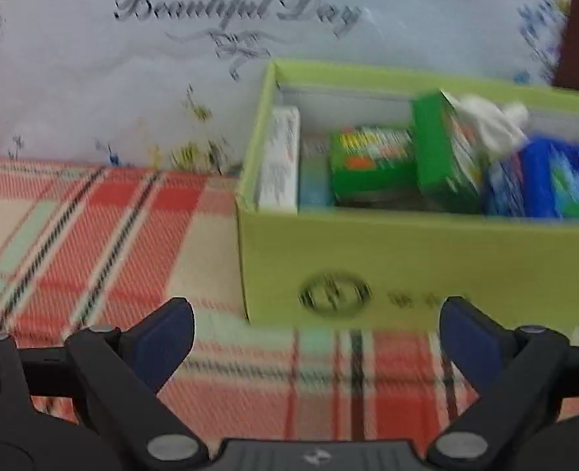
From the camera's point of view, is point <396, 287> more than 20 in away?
No

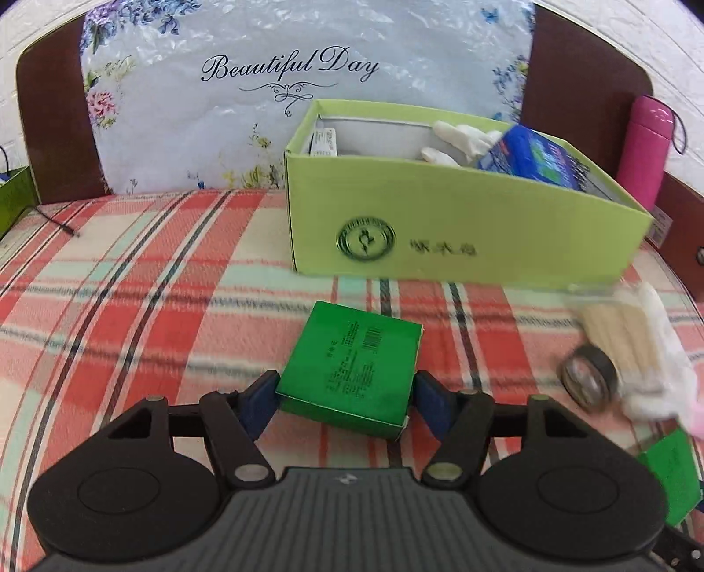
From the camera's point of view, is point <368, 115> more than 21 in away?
No

